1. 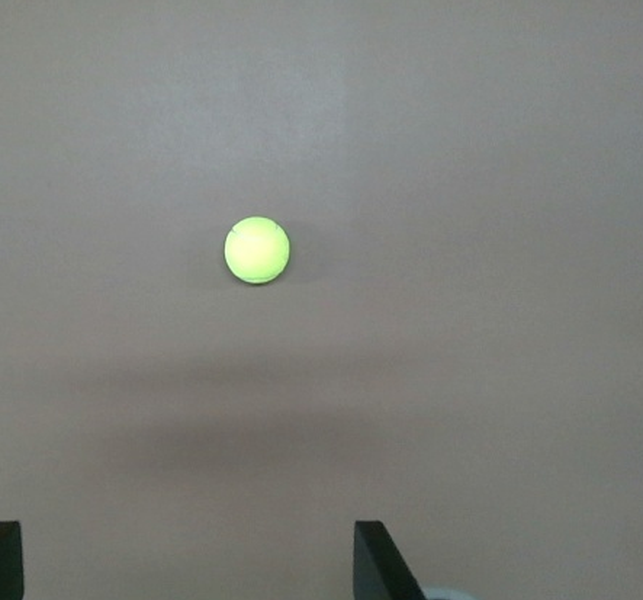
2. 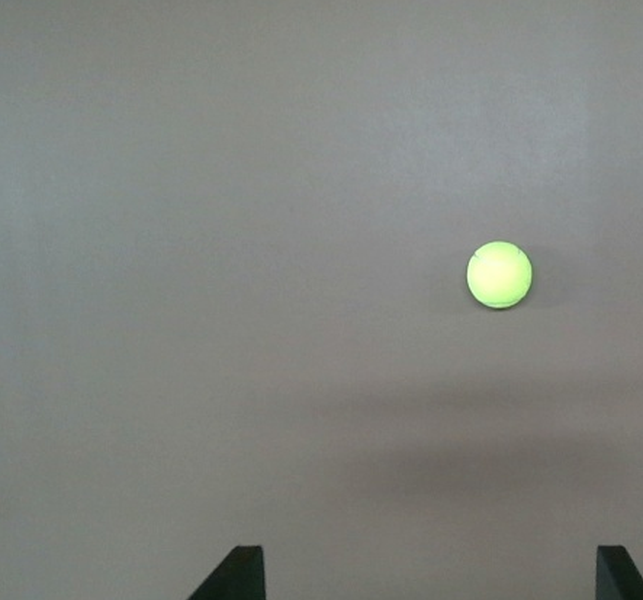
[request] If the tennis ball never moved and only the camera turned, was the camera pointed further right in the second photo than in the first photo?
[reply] No.
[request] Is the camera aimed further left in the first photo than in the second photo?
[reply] No.
